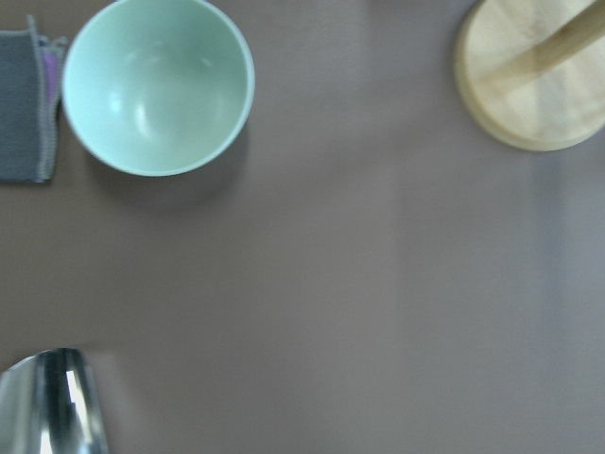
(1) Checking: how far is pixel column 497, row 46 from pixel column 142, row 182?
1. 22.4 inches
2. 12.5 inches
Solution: 2. 12.5 inches
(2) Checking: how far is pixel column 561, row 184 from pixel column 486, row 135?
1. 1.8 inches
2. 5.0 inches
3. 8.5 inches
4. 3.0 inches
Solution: 4. 3.0 inches
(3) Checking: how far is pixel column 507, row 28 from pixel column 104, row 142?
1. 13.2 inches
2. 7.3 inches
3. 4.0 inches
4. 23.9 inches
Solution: 1. 13.2 inches
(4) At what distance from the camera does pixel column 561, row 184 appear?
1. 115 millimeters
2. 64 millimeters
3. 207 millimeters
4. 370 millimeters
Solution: 4. 370 millimeters
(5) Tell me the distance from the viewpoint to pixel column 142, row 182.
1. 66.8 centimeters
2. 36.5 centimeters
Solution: 2. 36.5 centimeters
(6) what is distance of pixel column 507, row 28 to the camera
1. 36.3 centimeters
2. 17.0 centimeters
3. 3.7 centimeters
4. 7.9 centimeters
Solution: 1. 36.3 centimeters
